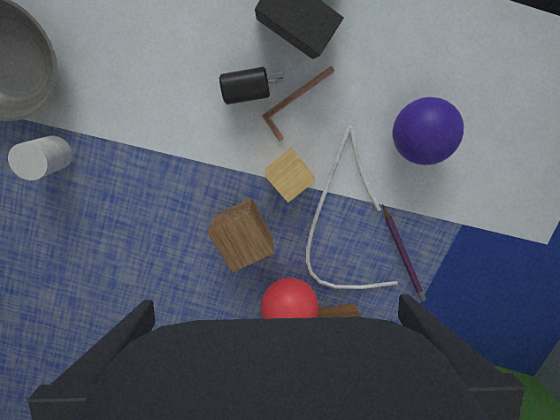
Q1. Which has the lower depth value, pixel (307, 207) or the box at (300, 22)?
A1. the box at (300, 22)

Q2. Depth reading at pixel (33, 40)? No need to be exact. Say it as you would aloud.
A2. three hundred seventy-one millimetres

Q3. Which of these two is further from the camera: pixel (525, 299), the hex key at (292, 98)?
A3. pixel (525, 299)

Q4. If I drew a straight line from the block at (289, 175) to the hex key at (292, 98), how long would it be? No need to be exact. Say it as you would aloud.
A4. eighty millimetres

Q5. The ball at (427, 131) is how far from the camera? No need to be exact. Say it as you would aloud.
A5. three hundred fifty-two millimetres

Q6. Measured from the camera, is the charger at (247, 85) farther than pixel (90, 248)? True or false?
A6. false

